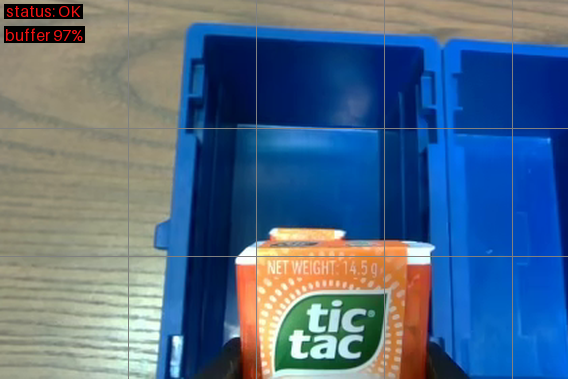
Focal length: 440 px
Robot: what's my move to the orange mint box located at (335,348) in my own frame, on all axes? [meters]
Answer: The three-part move needed to put the fingertips on the orange mint box located at (335,348) is 0.002 meters right, 0.016 meters up and 0.010 meters back.
